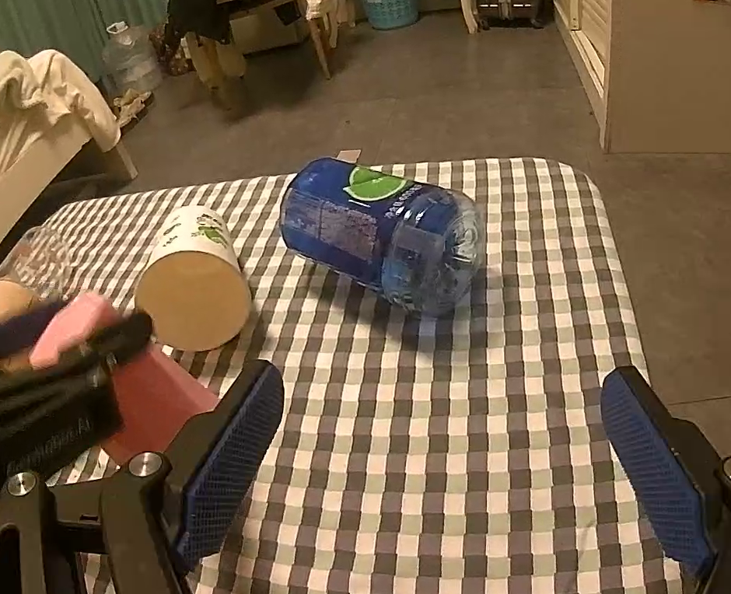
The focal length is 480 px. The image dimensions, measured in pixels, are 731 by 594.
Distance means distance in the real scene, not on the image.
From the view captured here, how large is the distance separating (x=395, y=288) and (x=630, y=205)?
98.7cm

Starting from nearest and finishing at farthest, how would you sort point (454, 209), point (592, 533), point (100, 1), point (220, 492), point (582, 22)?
1. point (220, 492)
2. point (592, 533)
3. point (454, 209)
4. point (582, 22)
5. point (100, 1)

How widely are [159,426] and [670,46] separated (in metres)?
1.23

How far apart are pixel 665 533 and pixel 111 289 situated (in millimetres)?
394

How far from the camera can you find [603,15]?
1.13 m

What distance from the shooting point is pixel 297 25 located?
2.12m

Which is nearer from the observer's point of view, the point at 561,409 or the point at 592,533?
the point at 592,533

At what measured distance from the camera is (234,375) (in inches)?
10.83

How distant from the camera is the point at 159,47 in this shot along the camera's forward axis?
7.854 feet

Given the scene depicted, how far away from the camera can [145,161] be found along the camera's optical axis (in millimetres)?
1763

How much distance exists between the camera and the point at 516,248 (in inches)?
11.35

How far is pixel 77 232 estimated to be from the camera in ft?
1.43

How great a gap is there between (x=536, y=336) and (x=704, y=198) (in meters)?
1.04

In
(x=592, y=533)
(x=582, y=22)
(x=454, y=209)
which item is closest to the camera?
(x=592, y=533)

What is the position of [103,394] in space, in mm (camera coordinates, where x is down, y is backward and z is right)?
(31, -127, -80)

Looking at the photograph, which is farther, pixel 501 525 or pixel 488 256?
pixel 488 256

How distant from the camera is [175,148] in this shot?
176.9cm

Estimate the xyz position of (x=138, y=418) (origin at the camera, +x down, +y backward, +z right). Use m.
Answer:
(0.054, -0.187, -0.099)

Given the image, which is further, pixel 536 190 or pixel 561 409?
pixel 536 190

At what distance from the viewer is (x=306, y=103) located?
174.4 centimetres

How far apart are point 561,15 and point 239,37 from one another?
1588mm

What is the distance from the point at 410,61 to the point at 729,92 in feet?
4.31

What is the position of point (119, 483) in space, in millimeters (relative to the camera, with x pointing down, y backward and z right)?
(35, -74, -46)
